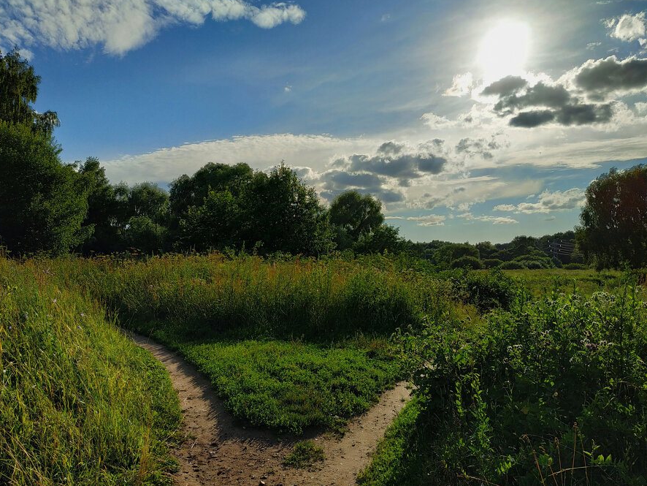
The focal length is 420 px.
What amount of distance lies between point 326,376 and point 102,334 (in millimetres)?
3438

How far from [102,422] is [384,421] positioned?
3.25 m

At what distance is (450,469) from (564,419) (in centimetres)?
102

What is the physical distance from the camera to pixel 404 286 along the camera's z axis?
1034 cm

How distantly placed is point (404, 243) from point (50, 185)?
22002 millimetres

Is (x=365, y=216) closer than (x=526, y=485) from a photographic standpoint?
No

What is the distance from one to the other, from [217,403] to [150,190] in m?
49.4

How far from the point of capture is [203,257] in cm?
1348

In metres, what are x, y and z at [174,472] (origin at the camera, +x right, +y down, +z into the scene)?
(-1.50, 2.32, 4.23)

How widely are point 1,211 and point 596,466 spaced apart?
1171 inches

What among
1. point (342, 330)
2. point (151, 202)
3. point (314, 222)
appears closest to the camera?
point (342, 330)

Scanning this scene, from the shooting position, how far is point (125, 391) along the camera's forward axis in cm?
490

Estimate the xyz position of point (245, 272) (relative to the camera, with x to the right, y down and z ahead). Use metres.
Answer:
(-2.09, 0.80, 11.19)

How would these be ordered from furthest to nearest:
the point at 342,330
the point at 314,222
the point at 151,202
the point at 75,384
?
the point at 151,202
the point at 314,222
the point at 342,330
the point at 75,384

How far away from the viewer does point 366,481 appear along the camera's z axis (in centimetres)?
408

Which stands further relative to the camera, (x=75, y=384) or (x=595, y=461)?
(x=75, y=384)

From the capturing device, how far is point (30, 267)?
10.3m

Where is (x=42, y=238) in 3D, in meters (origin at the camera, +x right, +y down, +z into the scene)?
(-17.49, -0.27, 25.62)

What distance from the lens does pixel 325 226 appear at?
21429mm

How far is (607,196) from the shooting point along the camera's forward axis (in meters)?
37.2

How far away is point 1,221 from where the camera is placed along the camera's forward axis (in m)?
24.0

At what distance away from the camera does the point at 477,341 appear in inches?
189

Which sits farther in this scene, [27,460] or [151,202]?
[151,202]
